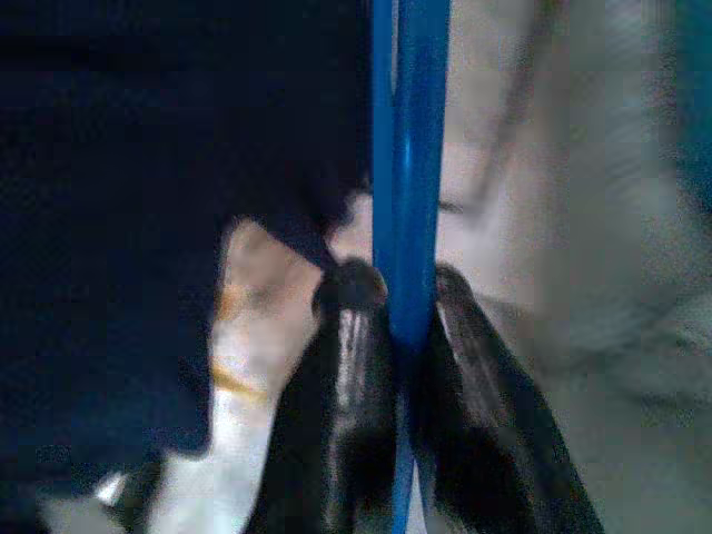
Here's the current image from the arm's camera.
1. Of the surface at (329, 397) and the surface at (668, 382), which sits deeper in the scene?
the surface at (668, 382)
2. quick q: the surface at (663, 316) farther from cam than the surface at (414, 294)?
yes
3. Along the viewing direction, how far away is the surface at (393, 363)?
0.069 m
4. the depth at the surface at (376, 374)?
0.062 m
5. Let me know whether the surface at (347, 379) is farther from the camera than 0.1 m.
no
